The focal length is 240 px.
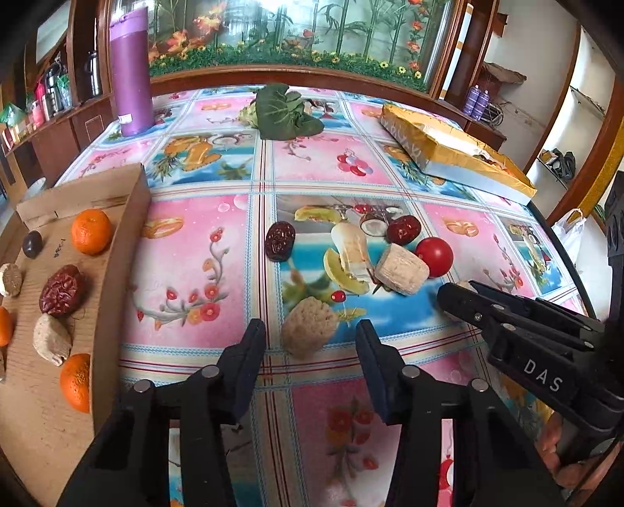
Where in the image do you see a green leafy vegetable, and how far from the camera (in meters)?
(289, 111), 0.262 meters

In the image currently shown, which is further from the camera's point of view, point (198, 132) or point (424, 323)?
point (198, 132)

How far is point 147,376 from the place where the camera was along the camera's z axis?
0.098m

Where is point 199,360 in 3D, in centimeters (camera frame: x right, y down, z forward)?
(-6.0, 5.2, 11.0)

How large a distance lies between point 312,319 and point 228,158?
0.200 m

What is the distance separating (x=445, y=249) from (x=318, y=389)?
124 mm

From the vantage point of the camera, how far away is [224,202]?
7.22 inches

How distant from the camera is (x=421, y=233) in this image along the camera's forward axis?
19.7 centimetres

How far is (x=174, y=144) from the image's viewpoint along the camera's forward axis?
0.241m

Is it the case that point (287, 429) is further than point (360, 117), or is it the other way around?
point (360, 117)

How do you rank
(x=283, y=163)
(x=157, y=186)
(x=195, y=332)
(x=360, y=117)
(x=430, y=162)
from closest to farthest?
(x=195, y=332)
(x=157, y=186)
(x=283, y=163)
(x=430, y=162)
(x=360, y=117)

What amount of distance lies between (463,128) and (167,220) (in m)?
1.541

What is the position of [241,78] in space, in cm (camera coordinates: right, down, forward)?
(-32.1, -85.6, 84.0)

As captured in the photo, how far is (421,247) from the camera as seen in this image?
0.511ft

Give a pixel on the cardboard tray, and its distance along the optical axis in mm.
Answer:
[121,249], 115 mm

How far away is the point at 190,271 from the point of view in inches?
5.61

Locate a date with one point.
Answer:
[62,289]

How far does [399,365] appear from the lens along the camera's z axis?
80mm

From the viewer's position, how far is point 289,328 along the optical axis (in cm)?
11.2

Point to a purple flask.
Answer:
[131, 70]

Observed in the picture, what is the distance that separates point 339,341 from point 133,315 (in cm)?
12.7
